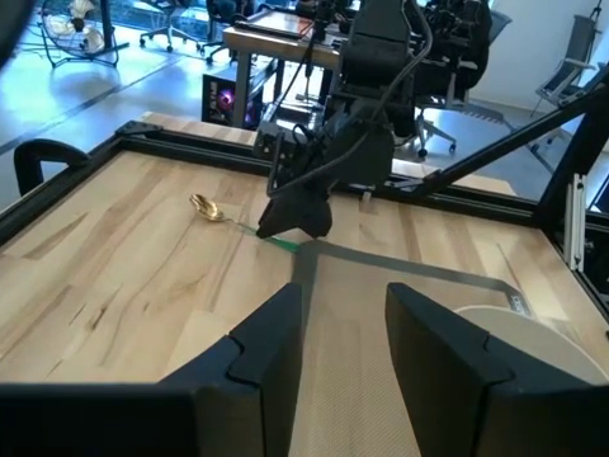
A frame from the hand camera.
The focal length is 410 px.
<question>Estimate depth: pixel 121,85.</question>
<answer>Around 3666 mm.</answer>
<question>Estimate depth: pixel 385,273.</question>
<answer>Around 526 mm.</answer>
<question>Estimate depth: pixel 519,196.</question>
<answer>Around 749 mm.</answer>
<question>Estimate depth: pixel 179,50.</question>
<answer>Around 4941 mm.</answer>
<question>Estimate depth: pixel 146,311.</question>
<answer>Around 410 mm.</answer>
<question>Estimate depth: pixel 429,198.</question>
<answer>Around 695 mm.</answer>
